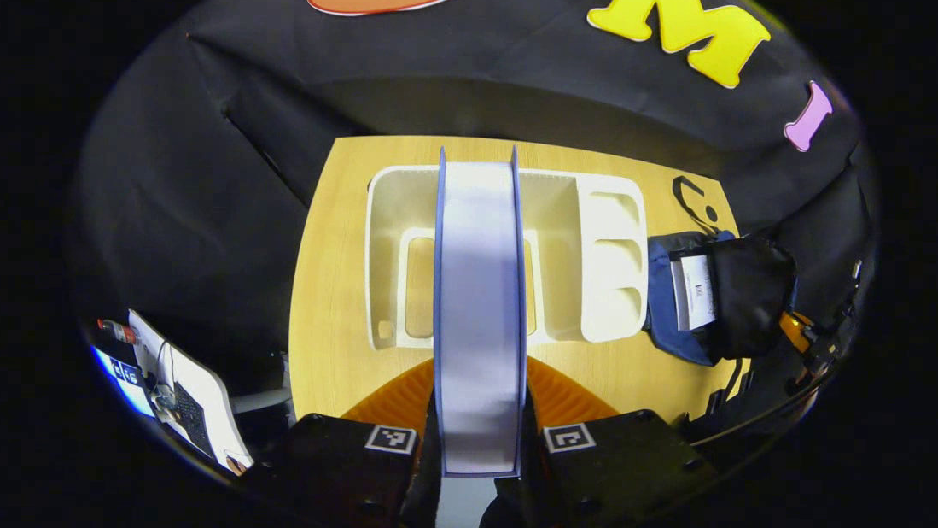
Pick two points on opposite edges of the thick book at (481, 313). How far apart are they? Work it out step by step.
True size ≈ 4.0 cm
Endpoints: (434, 313), (525, 313)
Apparent size = 525 - 434 = 91 px
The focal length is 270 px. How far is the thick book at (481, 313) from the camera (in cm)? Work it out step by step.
Distance = focal length * true size / apparent size = 270 * 4.0 / 91 = 11.9 cm
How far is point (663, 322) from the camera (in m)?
0.424
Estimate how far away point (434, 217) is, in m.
0.404
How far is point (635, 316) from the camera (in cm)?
29.7
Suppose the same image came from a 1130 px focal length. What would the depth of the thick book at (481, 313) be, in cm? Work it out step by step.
Distance = focal length * true size / apparent size = 1130 * 4.0 / 91 = 49.7 cm
